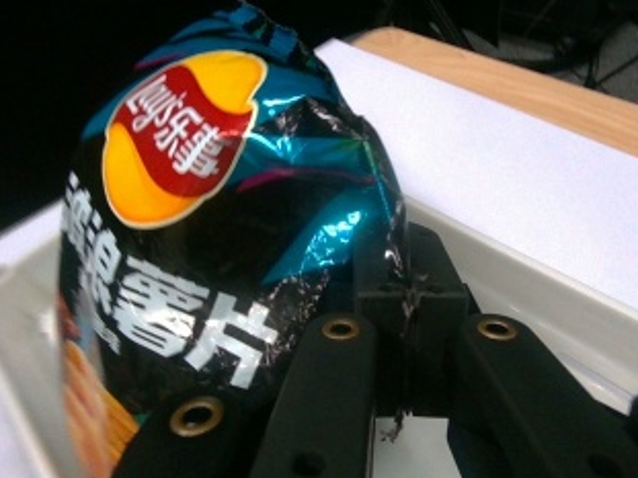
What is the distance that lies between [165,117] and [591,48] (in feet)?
5.276

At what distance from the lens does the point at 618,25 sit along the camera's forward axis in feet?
4.511

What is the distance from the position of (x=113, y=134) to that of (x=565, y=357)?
0.205 meters

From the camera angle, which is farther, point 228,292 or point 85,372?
point 85,372

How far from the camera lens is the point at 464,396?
0.227ft

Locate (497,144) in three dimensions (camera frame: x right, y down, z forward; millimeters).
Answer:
(125, -66, 304)

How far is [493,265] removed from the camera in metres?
0.214

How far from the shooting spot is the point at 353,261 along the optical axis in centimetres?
9.4

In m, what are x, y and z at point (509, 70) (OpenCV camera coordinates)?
(0.172, -0.152, 0.390)

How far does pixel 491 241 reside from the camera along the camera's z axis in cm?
21.0

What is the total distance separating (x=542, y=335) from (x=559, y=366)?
16.6 centimetres

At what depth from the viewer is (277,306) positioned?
3.94 inches

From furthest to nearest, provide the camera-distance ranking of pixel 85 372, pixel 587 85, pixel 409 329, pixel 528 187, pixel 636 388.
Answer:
pixel 587 85 > pixel 528 187 > pixel 636 388 > pixel 85 372 > pixel 409 329

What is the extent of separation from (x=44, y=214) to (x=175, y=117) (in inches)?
11.70

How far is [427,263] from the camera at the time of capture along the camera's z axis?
0.094 m

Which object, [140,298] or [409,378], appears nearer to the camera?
[409,378]

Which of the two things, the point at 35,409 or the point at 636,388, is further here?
the point at 35,409

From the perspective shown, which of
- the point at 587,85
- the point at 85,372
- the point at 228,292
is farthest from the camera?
the point at 587,85

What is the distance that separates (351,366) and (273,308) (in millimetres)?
38

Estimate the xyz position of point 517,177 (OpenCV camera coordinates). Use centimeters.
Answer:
(12.9, -4.0, 28.1)

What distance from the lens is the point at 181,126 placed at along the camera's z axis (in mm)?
117

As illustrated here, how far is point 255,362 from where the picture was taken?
99mm

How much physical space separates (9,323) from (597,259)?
33.0cm
